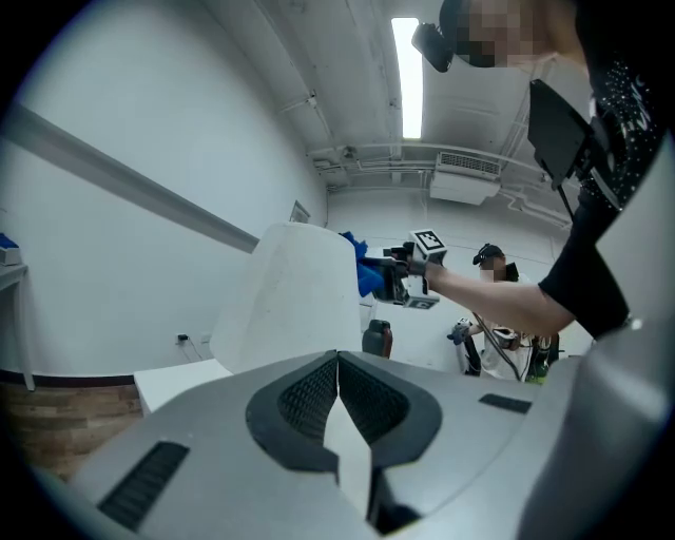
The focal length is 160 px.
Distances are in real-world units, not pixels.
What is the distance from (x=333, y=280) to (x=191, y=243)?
149.3cm

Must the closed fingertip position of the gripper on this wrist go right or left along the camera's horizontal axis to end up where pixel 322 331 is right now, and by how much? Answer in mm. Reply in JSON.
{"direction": "left", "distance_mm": 22}

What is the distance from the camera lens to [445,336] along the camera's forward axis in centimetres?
186.9

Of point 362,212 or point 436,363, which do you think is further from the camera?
point 362,212

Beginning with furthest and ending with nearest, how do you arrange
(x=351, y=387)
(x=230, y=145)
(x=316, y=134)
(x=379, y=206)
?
(x=379, y=206) → (x=316, y=134) → (x=230, y=145) → (x=351, y=387)

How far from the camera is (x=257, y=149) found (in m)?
1.31

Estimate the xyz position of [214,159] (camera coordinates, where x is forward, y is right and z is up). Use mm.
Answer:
(952, -993, 901)

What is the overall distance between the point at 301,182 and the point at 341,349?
2402 millimetres

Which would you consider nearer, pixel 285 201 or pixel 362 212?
pixel 285 201

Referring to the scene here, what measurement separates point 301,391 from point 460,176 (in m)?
2.62

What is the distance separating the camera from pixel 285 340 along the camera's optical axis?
0.13 m

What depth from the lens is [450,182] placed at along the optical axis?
1.78m

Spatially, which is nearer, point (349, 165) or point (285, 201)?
point (285, 201)

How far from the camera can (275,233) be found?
18.3 centimetres

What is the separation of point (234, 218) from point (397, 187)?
2468 mm

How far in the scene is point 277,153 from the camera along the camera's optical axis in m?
1.57

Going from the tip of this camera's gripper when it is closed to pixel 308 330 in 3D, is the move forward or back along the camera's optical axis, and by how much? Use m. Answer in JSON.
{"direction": "forward", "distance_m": 0.033}

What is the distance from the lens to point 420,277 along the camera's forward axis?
0.27 meters

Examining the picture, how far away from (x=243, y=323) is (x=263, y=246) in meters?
0.09

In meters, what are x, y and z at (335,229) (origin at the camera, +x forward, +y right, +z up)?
(2.724, -0.015, 0.713)

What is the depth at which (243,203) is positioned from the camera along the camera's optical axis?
1.32 metres

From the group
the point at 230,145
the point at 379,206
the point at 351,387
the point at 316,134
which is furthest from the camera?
the point at 379,206

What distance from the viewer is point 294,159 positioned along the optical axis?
1.86m

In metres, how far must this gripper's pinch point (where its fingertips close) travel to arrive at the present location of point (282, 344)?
0.06

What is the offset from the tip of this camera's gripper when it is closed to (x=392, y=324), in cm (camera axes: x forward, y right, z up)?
(202.0, 78.8, -71.7)

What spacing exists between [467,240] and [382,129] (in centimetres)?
204.7

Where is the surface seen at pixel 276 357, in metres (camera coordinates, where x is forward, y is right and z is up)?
(0.126, -0.053, -0.077)
